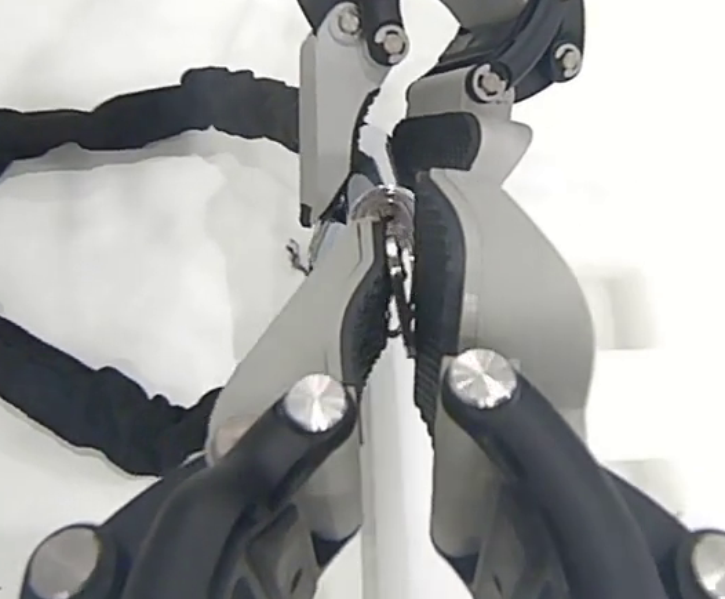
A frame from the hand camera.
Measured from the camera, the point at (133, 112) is 294 mm away.
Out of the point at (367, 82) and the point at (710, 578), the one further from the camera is the point at (367, 82).
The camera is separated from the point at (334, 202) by 168 mm.
